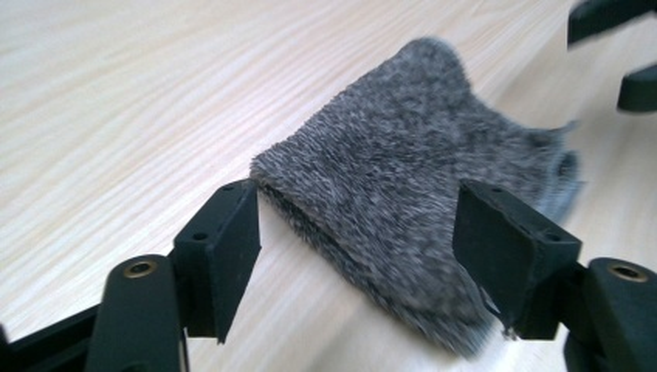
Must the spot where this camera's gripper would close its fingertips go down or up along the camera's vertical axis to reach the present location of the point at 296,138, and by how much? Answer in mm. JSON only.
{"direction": "up", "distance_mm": 31}

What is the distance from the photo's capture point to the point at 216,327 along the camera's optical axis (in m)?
0.074

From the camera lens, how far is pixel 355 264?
165mm

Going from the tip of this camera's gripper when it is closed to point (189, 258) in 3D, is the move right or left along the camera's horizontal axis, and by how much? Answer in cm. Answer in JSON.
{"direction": "left", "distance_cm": 3.9}

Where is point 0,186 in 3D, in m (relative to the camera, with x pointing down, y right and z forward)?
(0.000, -0.183, 0.187)

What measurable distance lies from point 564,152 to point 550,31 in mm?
187

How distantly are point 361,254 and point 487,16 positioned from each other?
0.961 feet

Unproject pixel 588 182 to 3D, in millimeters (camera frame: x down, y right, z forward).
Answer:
(-3, 167, 215)

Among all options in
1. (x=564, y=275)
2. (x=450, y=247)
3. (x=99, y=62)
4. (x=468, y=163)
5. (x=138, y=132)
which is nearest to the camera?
(x=564, y=275)

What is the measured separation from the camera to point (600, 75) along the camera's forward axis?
28.1 cm

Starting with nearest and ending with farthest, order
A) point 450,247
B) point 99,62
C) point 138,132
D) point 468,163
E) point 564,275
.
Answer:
point 564,275 < point 450,247 < point 468,163 < point 138,132 < point 99,62

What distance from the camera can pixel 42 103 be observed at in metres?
0.224

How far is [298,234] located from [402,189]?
0.198 feet

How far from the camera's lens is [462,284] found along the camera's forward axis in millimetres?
153

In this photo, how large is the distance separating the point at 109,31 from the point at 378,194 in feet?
0.863

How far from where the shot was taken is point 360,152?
17.5cm

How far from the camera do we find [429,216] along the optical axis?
0.565ft

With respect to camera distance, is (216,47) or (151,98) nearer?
(151,98)

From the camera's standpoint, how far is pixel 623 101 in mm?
153

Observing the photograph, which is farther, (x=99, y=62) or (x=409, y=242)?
(x=99, y=62)

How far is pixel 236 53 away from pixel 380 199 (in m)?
0.178

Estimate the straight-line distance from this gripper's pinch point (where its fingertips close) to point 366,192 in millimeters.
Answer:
58

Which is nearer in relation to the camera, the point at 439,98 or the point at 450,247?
the point at 450,247

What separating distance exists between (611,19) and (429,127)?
0.356 feet

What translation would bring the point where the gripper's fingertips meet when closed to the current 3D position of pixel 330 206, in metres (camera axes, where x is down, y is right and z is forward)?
(0.002, -0.009, 0.047)

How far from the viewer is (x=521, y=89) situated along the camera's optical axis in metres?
0.265

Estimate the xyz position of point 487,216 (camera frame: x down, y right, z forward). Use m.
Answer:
(0.008, 0.041, 0.088)
